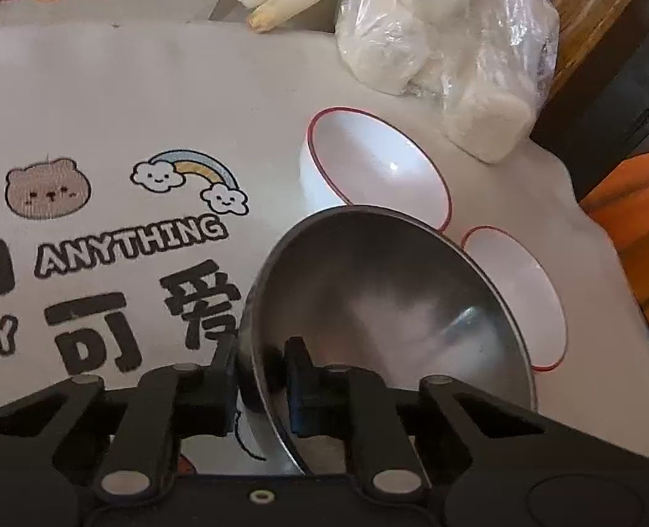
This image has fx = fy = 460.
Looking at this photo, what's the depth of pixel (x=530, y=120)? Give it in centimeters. It's roughly 32.3 cm from the lens.
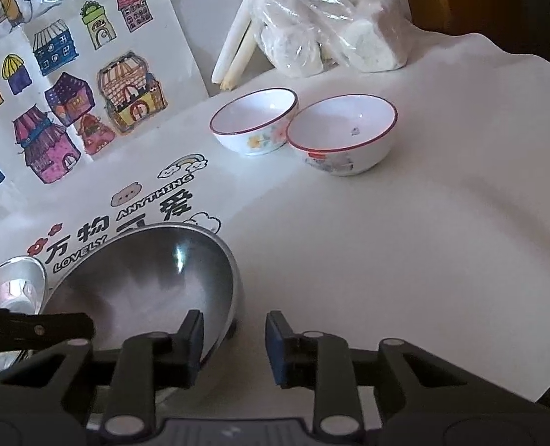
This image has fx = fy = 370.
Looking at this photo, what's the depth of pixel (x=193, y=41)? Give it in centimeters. It's roughly 44.8 cm from the lens.
